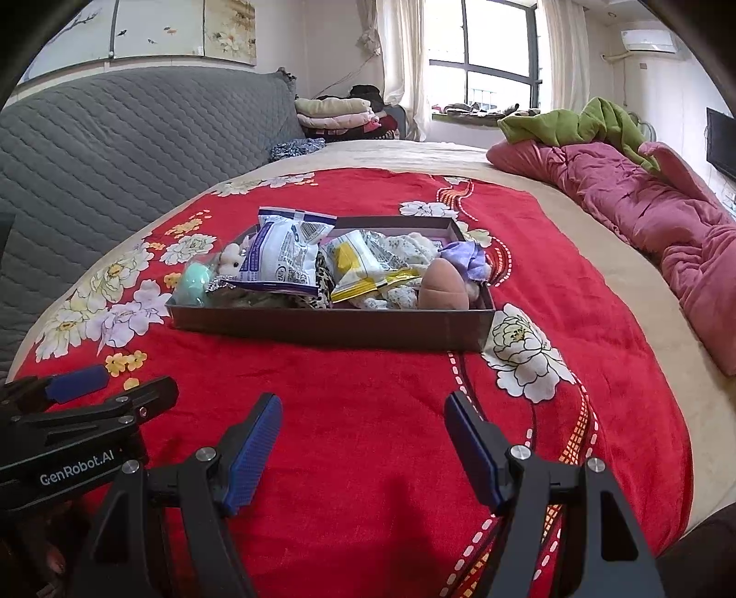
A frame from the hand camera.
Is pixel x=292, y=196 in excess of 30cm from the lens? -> yes
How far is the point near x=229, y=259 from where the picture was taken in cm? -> 23.4cm
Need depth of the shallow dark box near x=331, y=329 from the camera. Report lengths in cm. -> 22.1cm
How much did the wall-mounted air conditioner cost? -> Can't tell from the photo.
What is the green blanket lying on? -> The green blanket is lying on the pink bedding.
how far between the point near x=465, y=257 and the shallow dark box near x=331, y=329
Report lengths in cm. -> 12.9cm
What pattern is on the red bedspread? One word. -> Floral
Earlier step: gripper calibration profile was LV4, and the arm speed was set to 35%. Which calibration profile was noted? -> LV4
